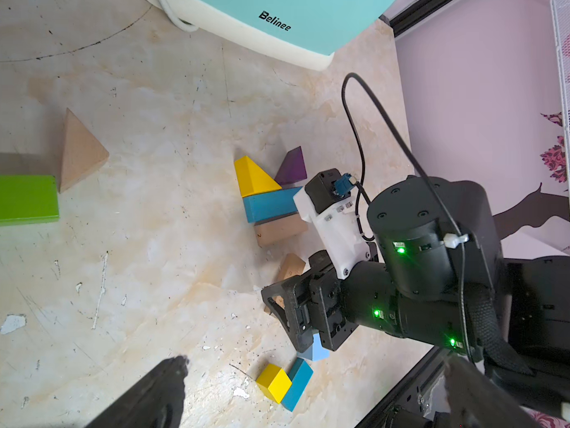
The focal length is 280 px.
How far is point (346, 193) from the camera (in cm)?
27.0
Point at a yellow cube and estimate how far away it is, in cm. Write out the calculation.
Pixel: (272, 380)
Edge pixels: (261, 373), (287, 390)
Size in the image = √((287 - 261)² + (390 - 373)²) = 31 px
True size ≈ 3.5 cm
Distance = focal length · true size / size in the image = 280 · 3.5 / 31 = 31.6 cm
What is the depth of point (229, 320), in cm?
30.4
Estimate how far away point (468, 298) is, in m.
0.18
